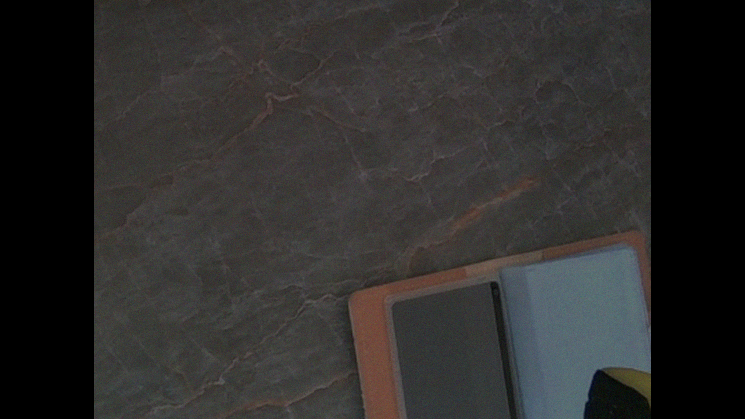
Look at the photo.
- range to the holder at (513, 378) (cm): 26
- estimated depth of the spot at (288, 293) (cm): 23
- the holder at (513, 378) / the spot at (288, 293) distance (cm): 11
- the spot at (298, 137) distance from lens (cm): 24
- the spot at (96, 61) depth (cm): 21
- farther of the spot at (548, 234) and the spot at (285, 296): spot at (548, 234)
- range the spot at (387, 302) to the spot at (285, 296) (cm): 4
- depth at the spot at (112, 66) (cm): 21
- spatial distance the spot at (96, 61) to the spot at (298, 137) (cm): 9
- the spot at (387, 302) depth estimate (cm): 24
